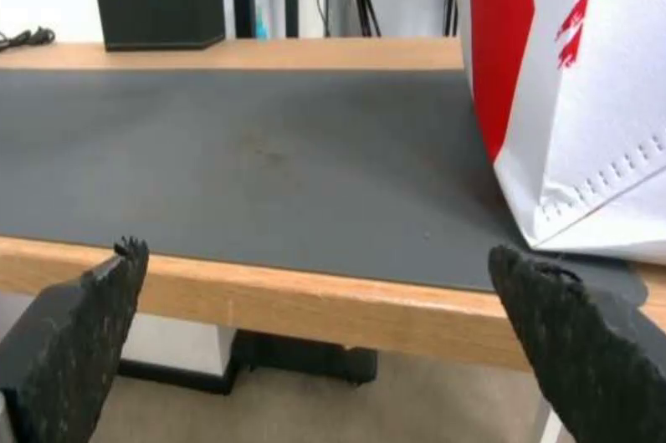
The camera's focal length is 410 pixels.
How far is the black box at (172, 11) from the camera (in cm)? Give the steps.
Actual size ~ 22.3 cm
Edges: (100, 16), (222, 8)
Size in pixels = sqrt((222 - 100)**2 + (16 - 8)**2) = 122 px
Distance = focal length * actual size / size in pixels = 410 * 22.3 / 122 = 74.9 cm
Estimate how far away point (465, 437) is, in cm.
107.6
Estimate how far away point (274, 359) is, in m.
1.268
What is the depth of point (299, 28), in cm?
184.1
